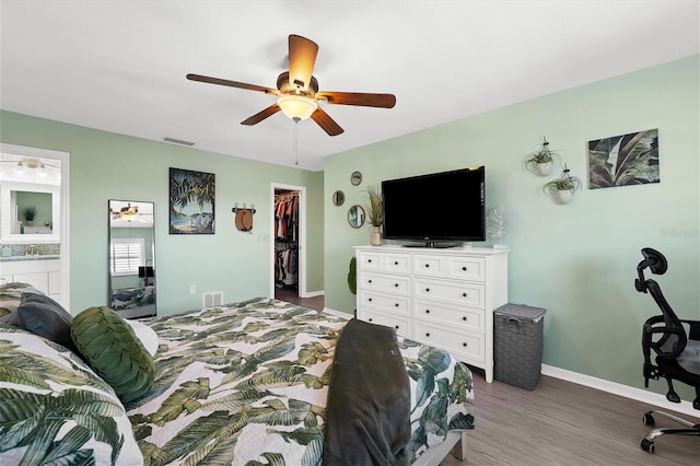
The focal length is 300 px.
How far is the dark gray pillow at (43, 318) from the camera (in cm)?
115.3
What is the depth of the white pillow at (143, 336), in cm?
153.8
